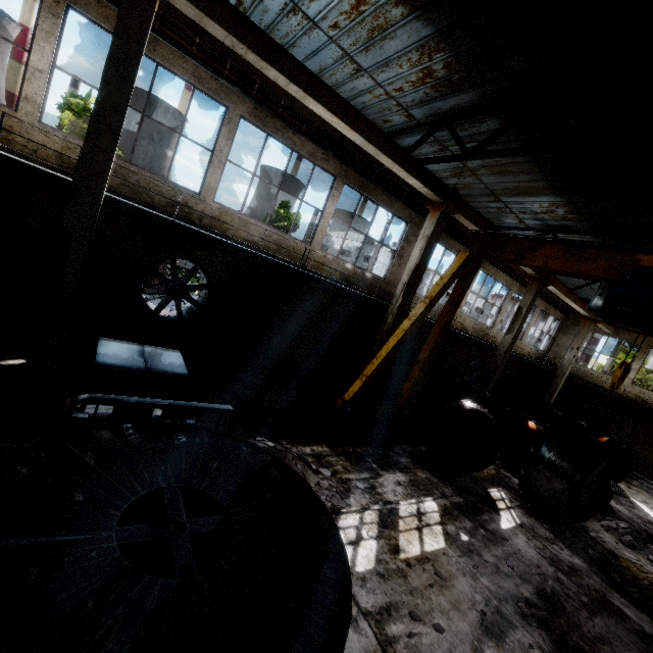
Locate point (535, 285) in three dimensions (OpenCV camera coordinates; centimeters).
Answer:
(988, -196, 1546)

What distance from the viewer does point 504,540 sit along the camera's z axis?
7695mm

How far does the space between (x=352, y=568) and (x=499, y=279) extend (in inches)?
704

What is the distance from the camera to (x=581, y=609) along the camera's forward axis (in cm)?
641

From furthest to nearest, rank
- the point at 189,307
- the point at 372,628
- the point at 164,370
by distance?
the point at 189,307, the point at 372,628, the point at 164,370

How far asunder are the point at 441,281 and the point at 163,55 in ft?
31.2

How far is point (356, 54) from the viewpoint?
8195 millimetres

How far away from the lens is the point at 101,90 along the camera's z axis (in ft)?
19.0

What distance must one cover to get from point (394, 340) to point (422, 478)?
158 inches

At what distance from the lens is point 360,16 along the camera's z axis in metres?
7.05

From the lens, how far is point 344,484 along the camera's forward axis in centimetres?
739

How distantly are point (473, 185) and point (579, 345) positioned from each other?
14.1m

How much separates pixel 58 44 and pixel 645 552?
2075 centimetres

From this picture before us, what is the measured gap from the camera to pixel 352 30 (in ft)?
24.6

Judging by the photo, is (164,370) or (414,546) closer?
(164,370)

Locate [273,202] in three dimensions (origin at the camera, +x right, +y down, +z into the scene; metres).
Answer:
(-1.76, -4.16, 10.95)

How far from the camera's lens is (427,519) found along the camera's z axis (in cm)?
730

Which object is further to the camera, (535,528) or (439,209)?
(439,209)

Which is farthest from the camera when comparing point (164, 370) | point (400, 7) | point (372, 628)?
point (400, 7)

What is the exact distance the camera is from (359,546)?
5777 millimetres

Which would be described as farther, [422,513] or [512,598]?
[422,513]

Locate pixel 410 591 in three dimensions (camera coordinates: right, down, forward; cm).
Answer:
(136, 428, 527)

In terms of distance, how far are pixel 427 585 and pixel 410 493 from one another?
102 inches
